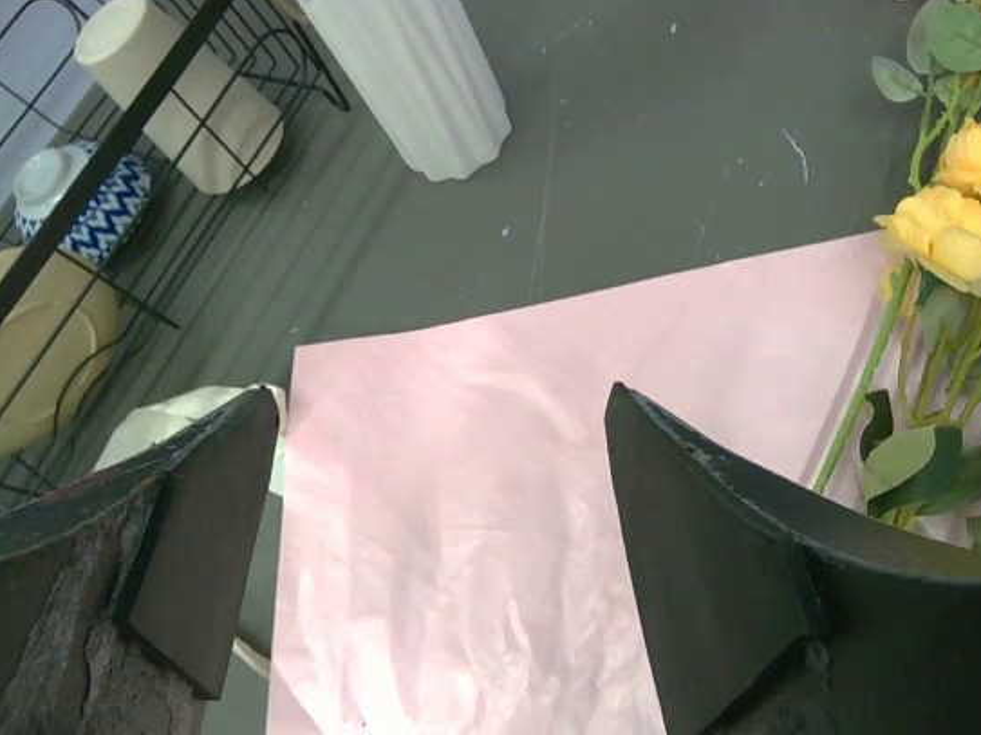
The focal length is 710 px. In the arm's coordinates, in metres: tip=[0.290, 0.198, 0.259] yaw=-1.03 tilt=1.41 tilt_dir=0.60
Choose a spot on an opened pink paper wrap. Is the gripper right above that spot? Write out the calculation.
Opened pink paper wrap: pixel (477, 483)
Spot straight below the gripper: (618, 580)
Offset right in the picture ≈ -0.071 m
Offset up in the picture ≈ 0.054 m
Picture right, in the arm's axes = (cos(yaw), sin(yaw)) = (cos(-1.03), sin(-1.03)) = (0.515, -0.857)
Picture up, in the arm's axes = (-sin(yaw), cos(yaw)) = (0.857, 0.515)
Move = offset right × picture right + offset up × picture up = -0.071 × (0.515, -0.857) + 0.054 × (0.857, 0.515) = (0.010, 0.089) m
New position = tip + move = (0.290, 0.198) + (0.010, 0.089) = (0.300, 0.287) m
Distance to move = √(0.010² + 0.089²) = 0.090 m
Lined up (within 0.02 m)? 0.090 ≥ 0.02, so no
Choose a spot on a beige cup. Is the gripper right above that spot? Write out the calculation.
Beige cup: pixel (177, 94)
Spot straight below the gripper: (618, 580)
Offset right in the picture ≈ -0.219 m
Offset up in the picture ≈ 0.275 m
Picture right, in the arm's axes = (cos(yaw), sin(yaw)) = (cos(-1.03), sin(-1.03)) = (0.515, -0.857)
Picture up, in the arm's axes = (-sin(yaw), cos(yaw)) = (0.857, 0.515)
Move = offset right × picture right + offset up × picture up = -0.219 × (0.515, -0.857) + 0.275 × (0.857, 0.515) = (0.123, 0.329) m
New position = tip + move = (0.290, 0.198) + (0.123, 0.329) = (0.413, 0.527) m
Distance to move = √(0.123² + 0.329²) = 0.351 m
Lined up (within 0.02 m)? 0.351 ≥ 0.02, so no
